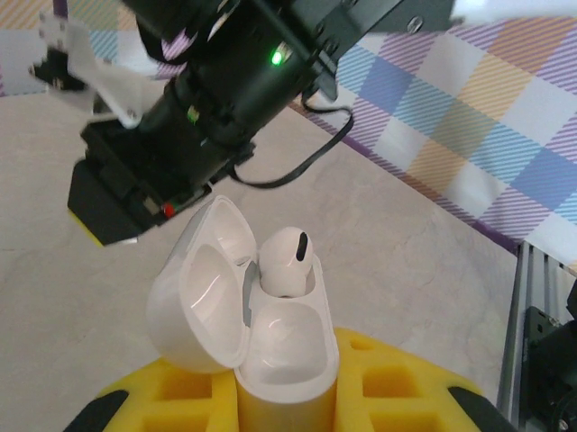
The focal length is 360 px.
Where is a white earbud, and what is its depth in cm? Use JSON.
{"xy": [285, 256], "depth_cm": 9.3}
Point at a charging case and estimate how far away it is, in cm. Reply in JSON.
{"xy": [213, 319], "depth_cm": 6.8}
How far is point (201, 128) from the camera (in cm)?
19.7
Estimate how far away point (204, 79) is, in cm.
18.7
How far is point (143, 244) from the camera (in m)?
0.374
